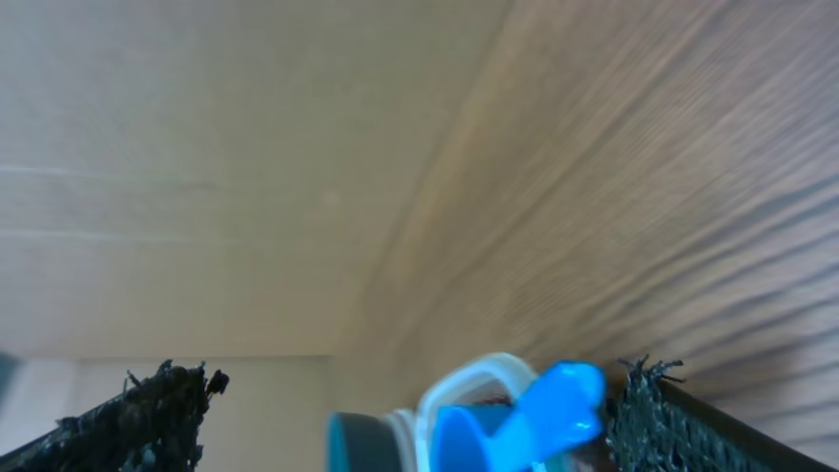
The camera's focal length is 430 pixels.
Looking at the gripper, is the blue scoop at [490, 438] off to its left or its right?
Hmm, right.
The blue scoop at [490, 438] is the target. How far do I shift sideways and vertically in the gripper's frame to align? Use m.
Move 0.04 meters right and 0.10 meters down.
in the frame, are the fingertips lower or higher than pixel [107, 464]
The fingertips are higher in the frame.
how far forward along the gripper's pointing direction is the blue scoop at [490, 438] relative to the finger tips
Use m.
0.07 meters or so.
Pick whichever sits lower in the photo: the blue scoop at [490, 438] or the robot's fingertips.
In the photo, the blue scoop at [490, 438] appears lower than the robot's fingertips.
